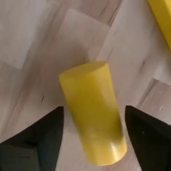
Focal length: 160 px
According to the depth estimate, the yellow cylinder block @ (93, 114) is 8.5 centimetres from the camera.
